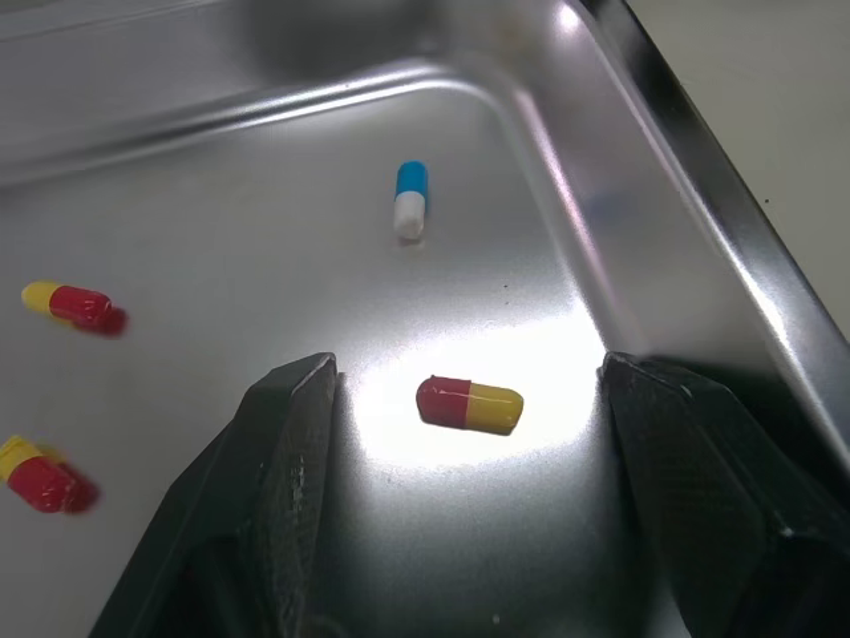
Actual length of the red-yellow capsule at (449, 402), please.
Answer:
0.8 inches.
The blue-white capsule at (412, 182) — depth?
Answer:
4.7 inches.
